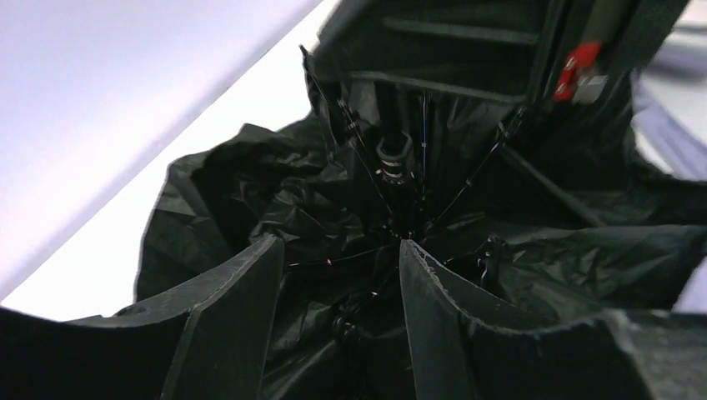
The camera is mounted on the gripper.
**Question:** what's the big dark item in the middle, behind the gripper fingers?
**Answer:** a black umbrella

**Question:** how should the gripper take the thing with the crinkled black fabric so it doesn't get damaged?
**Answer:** Grip it by the central shaft and avoid pinching the thin ribs or pulling on the fabric.

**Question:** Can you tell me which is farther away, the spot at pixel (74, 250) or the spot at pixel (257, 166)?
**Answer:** the spot at pixel (74, 250)

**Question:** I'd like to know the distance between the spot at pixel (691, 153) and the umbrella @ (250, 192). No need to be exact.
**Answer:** approx. 40 cm

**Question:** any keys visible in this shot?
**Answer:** No, there aren't any keys in view.

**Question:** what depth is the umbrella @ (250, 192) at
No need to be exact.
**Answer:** approx. 28 cm

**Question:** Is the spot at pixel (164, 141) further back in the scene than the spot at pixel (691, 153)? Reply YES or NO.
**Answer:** YES

